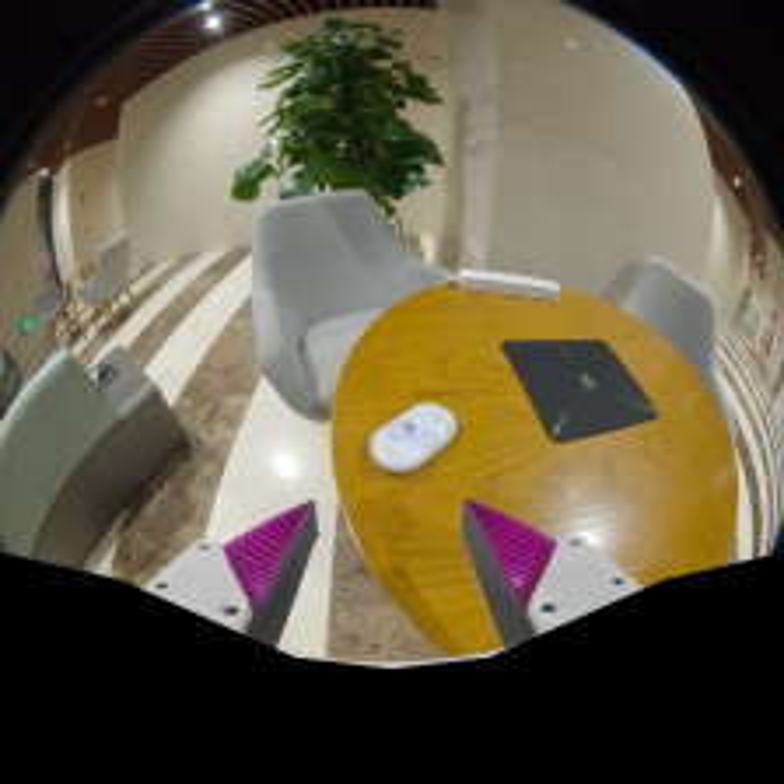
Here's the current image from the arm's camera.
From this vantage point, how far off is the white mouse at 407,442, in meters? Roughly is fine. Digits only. 0.31
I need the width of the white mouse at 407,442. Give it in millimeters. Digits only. 48
